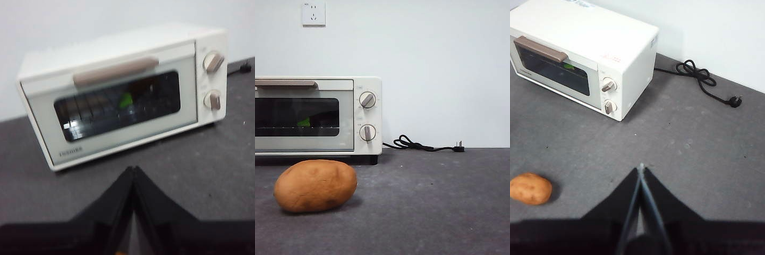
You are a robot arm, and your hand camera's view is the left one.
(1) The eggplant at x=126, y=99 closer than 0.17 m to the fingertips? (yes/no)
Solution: no
